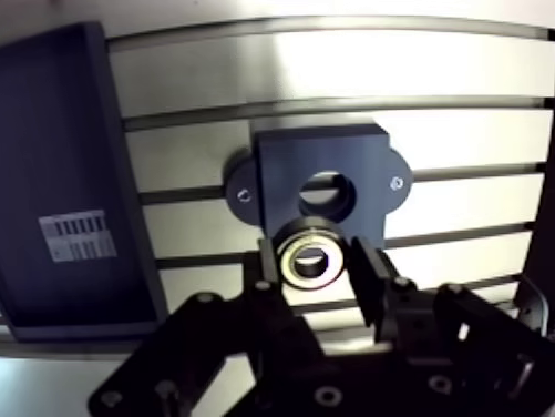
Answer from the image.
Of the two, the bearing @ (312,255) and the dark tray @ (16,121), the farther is the dark tray.
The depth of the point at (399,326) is 10.9 centimetres.
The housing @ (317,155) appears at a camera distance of 23.5 centimetres.
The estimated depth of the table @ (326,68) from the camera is 23.8 centimetres.
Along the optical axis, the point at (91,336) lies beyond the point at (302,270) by 9.1 centimetres.
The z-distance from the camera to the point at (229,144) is 25.3 centimetres.
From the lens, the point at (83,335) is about 27.6 centimetres away.
